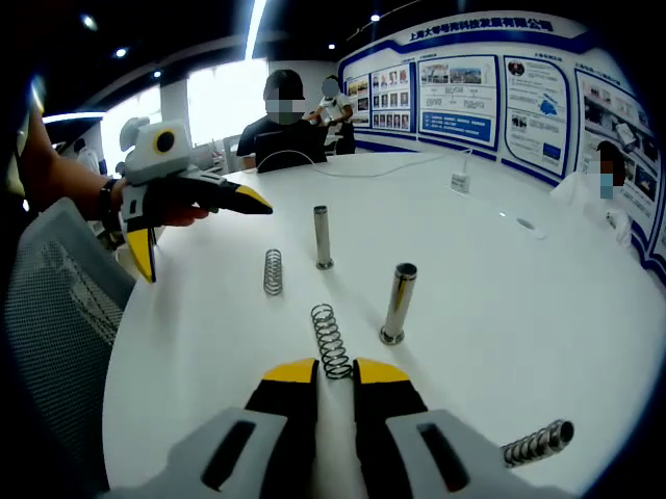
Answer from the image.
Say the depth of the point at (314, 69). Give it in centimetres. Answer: 346.1
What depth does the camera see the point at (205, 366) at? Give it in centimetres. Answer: 11.6
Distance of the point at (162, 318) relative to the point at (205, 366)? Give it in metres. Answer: 0.078
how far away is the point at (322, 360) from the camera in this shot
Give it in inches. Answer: 4.9
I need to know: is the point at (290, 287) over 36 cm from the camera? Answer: Nope.
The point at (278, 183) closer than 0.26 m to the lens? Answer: Nope.
